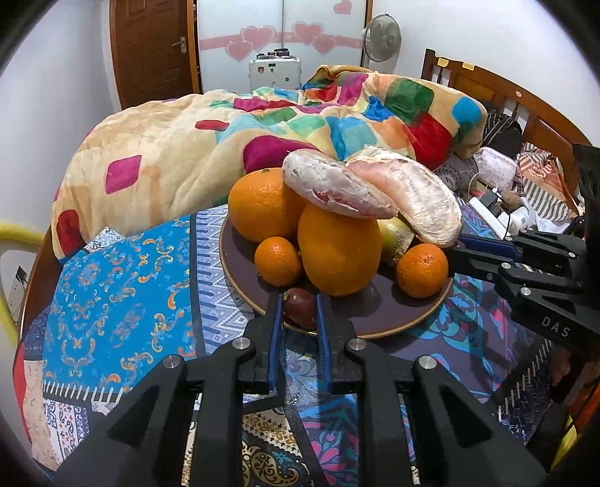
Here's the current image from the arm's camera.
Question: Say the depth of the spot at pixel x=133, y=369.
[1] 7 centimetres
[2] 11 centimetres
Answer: 2

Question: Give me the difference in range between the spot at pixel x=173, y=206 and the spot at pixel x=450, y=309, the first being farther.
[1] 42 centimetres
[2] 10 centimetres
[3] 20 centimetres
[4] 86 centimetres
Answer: 3

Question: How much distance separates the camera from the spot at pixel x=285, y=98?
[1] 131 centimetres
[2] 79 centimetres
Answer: 2

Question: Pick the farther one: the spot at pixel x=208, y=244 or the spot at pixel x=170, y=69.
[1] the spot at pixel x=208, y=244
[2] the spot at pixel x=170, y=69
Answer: 2

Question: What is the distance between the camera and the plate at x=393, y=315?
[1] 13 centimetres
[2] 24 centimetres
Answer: 1

